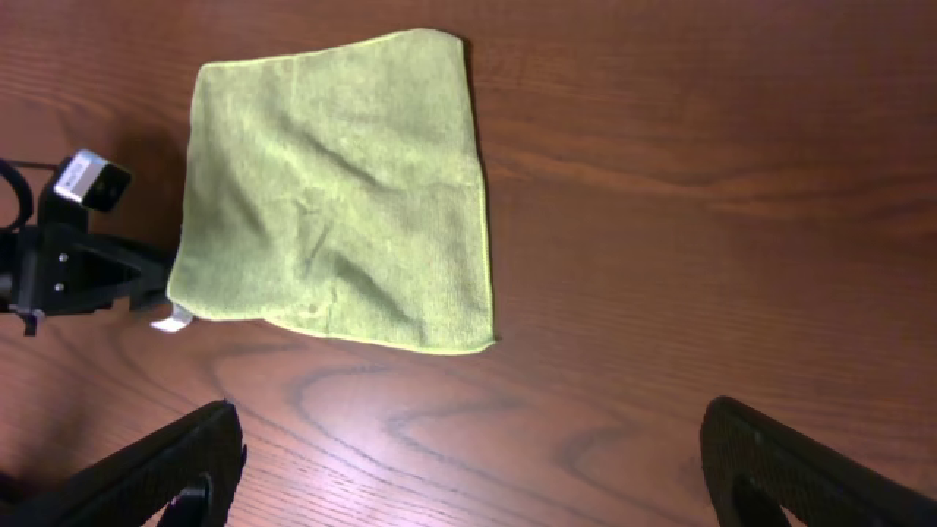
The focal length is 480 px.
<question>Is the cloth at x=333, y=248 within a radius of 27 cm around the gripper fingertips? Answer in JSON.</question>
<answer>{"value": false}</answer>
